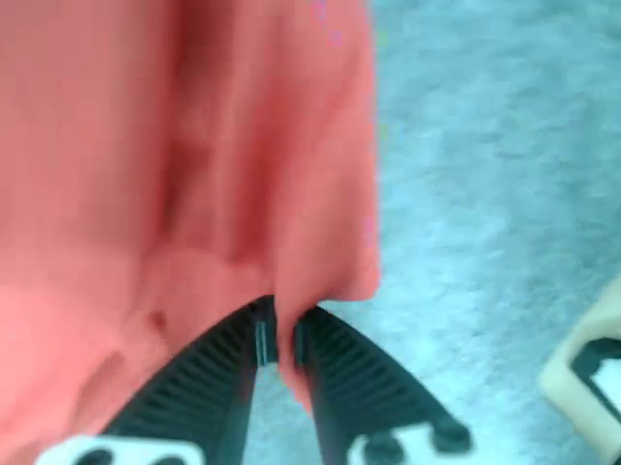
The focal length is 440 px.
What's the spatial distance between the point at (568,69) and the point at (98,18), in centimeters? around 11.8 centimeters
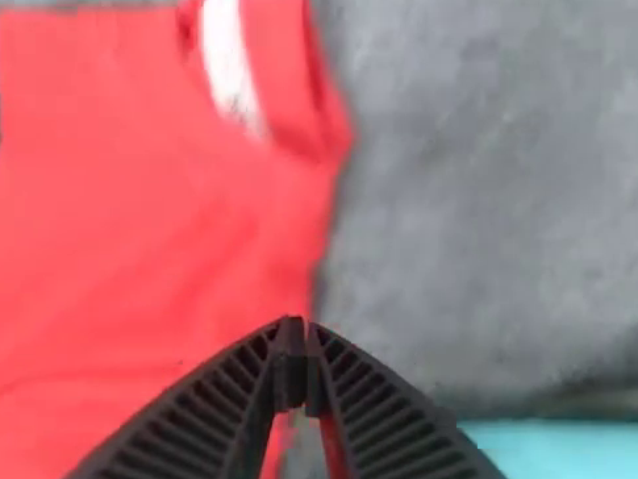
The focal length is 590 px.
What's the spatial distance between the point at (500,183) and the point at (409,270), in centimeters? around 4.5 centimeters
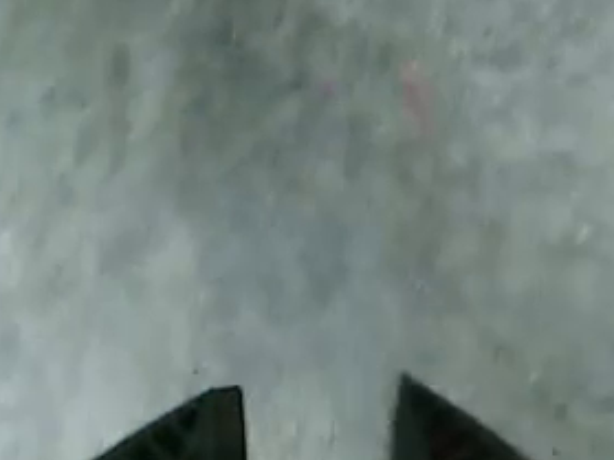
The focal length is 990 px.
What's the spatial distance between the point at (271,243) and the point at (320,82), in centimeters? around 3.6 centimeters
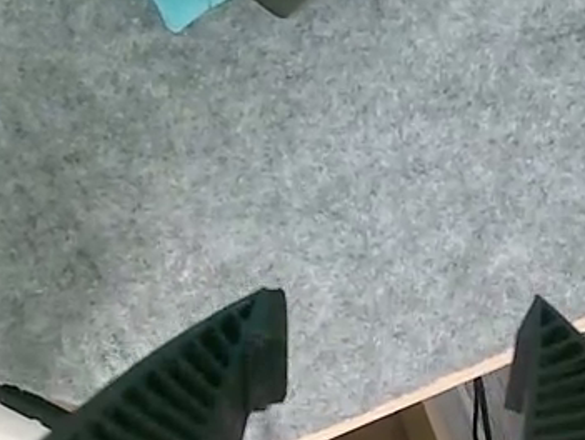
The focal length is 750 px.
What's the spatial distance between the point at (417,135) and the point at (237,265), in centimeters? around 7.3 centimeters
